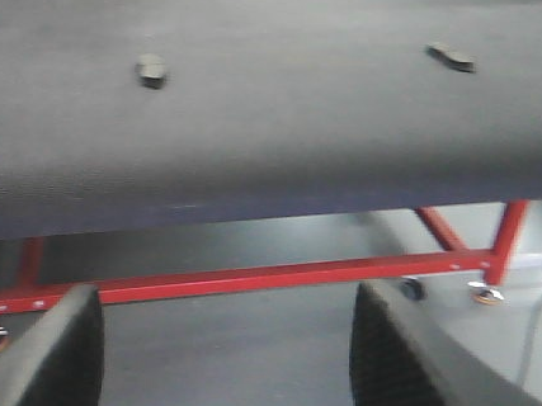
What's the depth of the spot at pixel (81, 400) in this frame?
10.2 centimeters
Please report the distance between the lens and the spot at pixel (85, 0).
118.9 centimeters
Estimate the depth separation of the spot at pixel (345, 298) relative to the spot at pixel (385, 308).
158.4 centimeters
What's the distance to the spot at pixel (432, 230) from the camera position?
184.9 centimeters
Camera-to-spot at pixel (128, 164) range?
65.9 centimeters
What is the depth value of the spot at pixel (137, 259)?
171.4 centimeters
